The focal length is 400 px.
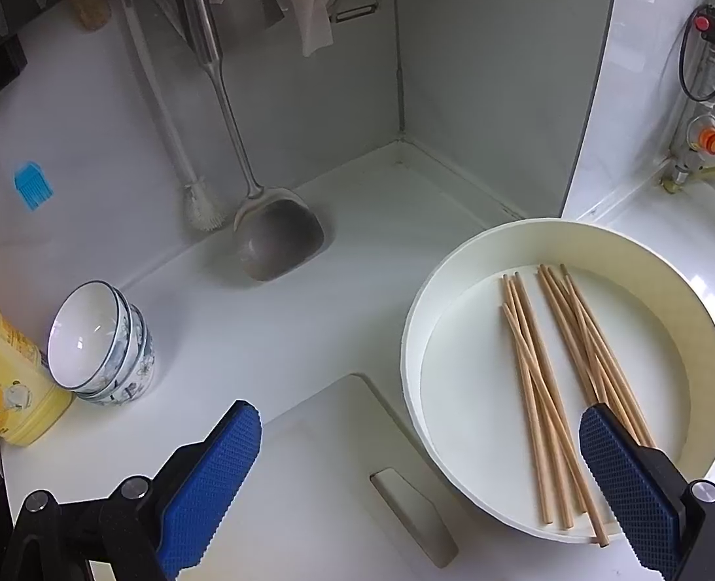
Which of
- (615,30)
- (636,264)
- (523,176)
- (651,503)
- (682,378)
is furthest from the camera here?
(523,176)

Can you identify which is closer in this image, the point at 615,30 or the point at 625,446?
the point at 625,446

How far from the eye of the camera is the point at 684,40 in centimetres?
25.4

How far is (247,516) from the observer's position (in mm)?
293

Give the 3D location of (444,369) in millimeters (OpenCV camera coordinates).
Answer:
(74, 69, 334)

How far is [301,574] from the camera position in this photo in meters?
0.26

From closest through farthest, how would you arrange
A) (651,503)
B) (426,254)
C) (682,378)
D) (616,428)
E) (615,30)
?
1. (651,503)
2. (616,428)
3. (615,30)
4. (682,378)
5. (426,254)

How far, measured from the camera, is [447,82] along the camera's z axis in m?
0.40

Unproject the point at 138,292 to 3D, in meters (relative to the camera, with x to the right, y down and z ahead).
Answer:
(-0.274, 0.002, 0.446)

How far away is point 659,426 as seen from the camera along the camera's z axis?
10.30 inches

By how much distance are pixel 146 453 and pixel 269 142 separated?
362 mm

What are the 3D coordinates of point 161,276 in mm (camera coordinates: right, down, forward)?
(-243, -17, 453)

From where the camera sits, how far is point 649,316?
325 mm

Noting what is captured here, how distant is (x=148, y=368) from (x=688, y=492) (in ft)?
1.41

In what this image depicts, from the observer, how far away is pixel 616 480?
74 millimetres

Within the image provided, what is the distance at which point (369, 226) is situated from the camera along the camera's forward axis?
19.10 inches

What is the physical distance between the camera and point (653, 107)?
1.080 ft

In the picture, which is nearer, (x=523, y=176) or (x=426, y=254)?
(x=523, y=176)

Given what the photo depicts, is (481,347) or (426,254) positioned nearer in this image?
(481,347)

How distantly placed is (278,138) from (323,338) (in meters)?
0.23

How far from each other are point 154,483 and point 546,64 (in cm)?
36.8

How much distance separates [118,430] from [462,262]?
404 millimetres

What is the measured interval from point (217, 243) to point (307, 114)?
0.618 ft
